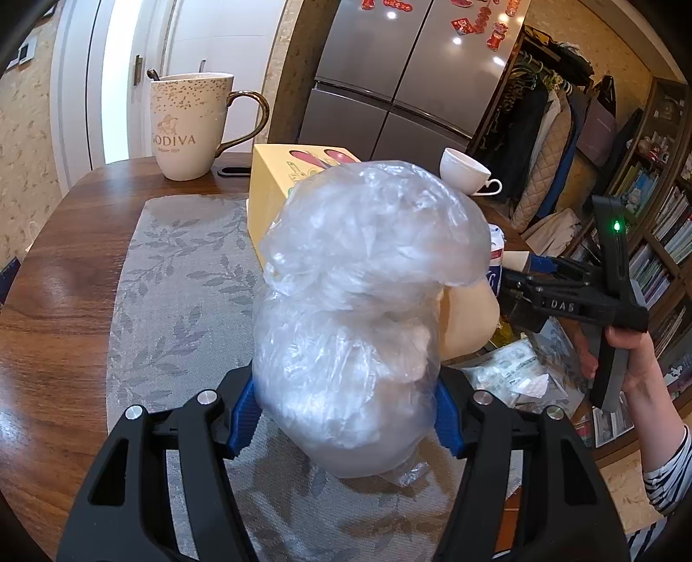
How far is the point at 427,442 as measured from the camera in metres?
0.13

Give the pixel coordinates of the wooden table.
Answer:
(56,303)

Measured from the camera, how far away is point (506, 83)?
781mm

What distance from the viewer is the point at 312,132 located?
3.254ft

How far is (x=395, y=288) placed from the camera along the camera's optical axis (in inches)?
2.97

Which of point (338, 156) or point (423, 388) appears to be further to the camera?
point (338, 156)

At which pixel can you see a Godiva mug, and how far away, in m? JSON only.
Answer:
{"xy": [190, 126], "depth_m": 0.178}

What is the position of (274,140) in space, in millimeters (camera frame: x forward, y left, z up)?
(1174, 356, 727)

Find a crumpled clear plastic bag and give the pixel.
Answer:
(368,281)

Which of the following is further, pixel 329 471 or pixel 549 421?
pixel 329 471

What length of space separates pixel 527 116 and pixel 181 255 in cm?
134.1

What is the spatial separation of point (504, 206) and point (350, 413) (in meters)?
1.29

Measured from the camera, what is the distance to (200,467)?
4.5cm

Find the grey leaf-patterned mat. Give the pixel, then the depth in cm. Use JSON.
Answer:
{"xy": [186, 268], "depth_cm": 15.9}

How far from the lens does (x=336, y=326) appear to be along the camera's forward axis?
80mm

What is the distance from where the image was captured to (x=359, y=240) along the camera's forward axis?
0.245ft

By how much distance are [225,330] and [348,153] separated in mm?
144

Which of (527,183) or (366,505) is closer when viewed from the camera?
(366,505)

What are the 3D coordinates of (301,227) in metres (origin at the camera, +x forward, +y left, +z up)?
(0.082, 0.014, 0.018)

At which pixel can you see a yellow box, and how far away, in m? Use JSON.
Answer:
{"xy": [277, 190], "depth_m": 0.123}

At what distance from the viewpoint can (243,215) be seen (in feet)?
0.70

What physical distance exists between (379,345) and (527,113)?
1.33 metres
